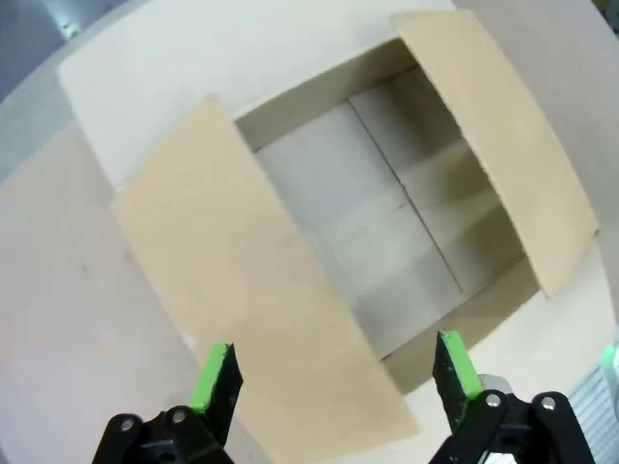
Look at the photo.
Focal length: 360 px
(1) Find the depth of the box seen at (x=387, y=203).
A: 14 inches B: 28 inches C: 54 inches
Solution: A
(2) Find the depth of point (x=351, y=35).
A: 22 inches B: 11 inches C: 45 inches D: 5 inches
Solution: B
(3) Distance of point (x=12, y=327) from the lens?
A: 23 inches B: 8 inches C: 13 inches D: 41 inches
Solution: C
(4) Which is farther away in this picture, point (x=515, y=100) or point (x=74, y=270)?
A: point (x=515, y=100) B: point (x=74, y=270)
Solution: B
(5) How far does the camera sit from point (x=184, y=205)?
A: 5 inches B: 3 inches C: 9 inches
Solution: C
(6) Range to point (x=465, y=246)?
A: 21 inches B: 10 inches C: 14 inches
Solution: C
